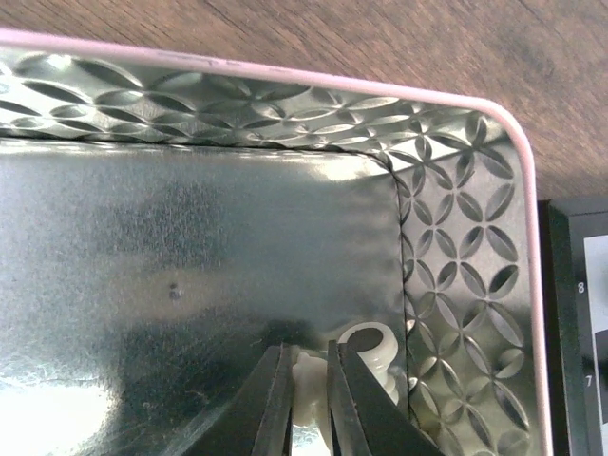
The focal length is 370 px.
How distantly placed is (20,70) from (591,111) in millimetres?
193

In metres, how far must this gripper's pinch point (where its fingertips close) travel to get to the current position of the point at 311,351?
0.009

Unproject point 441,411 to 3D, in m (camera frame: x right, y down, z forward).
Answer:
(0.036, 0.049, 0.101)

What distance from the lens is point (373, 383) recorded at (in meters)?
0.073

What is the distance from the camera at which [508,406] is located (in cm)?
8.0

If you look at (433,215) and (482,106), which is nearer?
(482,106)

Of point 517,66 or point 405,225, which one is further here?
point 517,66

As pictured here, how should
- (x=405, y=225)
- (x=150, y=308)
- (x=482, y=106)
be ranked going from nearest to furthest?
(x=482, y=106) < (x=150, y=308) < (x=405, y=225)

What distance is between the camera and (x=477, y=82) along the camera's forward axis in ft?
0.439

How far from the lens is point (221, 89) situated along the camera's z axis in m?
0.061

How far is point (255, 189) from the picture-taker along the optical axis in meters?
0.100

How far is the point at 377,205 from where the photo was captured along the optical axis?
113 millimetres

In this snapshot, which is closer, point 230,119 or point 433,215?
point 230,119

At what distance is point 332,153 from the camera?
107mm

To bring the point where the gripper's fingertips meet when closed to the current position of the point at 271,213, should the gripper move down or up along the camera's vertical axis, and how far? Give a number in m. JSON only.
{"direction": "up", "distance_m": 0.040}

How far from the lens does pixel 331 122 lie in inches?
3.18

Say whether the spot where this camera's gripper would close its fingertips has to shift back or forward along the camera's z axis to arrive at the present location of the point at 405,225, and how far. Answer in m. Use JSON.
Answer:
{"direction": "forward", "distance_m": 0.019}

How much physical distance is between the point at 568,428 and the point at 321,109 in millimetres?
134

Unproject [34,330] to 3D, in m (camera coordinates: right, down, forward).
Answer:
(-0.061, 0.022, 0.082)

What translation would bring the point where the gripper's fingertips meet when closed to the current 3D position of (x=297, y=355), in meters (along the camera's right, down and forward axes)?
(-0.003, -0.001, 0.005)

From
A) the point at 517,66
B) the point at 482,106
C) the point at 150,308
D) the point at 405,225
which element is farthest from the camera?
the point at 517,66

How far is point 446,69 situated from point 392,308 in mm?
85

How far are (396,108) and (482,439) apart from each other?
3.11 inches

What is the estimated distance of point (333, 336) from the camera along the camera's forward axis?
0.107m

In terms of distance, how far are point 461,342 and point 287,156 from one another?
67mm

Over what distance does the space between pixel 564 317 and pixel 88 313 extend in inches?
5.63

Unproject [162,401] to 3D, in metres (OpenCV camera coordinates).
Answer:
(-0.036, 0.042, 0.091)
